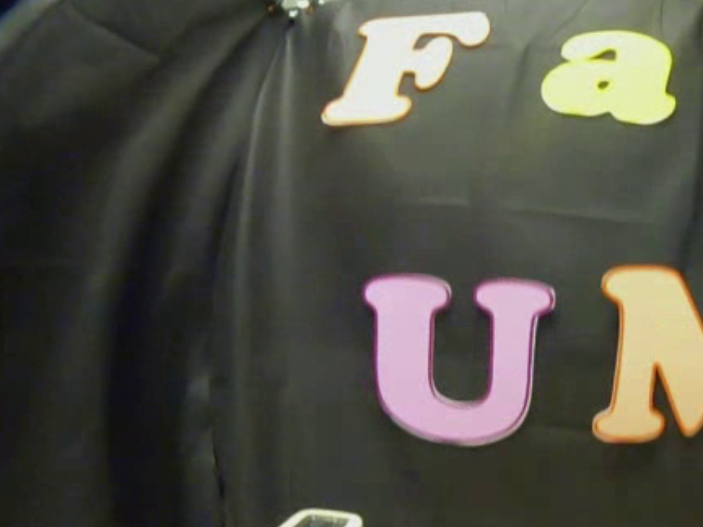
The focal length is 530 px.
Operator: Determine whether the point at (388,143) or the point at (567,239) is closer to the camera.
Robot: the point at (567,239)
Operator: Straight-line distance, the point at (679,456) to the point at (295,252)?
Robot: 74 centimeters
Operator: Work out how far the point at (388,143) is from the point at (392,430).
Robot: 53 centimeters
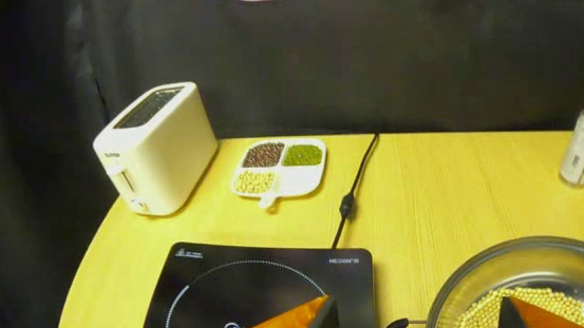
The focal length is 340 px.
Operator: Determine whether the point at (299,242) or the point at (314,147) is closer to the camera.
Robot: the point at (299,242)
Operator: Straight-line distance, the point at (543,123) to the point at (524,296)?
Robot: 41 centimeters
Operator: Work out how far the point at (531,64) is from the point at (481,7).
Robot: 15 centimeters
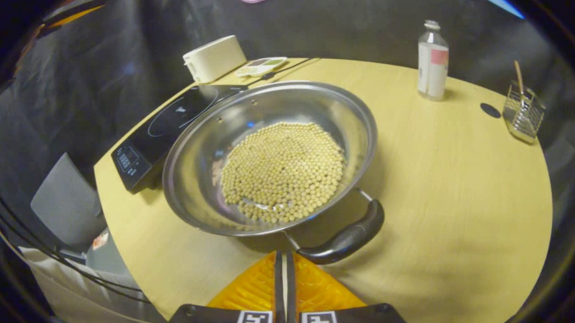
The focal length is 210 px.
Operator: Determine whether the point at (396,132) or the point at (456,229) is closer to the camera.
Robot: the point at (456,229)
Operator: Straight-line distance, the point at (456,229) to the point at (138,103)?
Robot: 116 centimeters
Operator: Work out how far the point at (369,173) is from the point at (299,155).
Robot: 10 centimeters
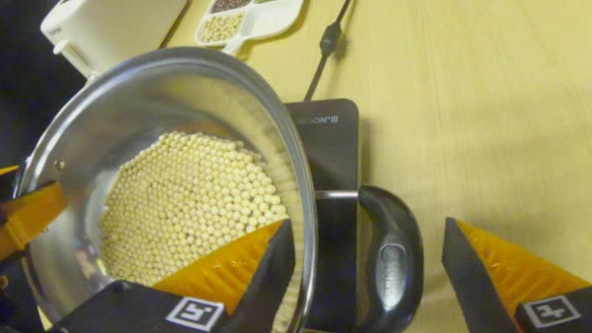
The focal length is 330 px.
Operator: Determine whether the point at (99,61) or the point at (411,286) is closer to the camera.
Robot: the point at (411,286)
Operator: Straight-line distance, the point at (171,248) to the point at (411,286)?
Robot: 18 centimeters
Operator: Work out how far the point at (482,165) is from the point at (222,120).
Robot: 21 centimeters
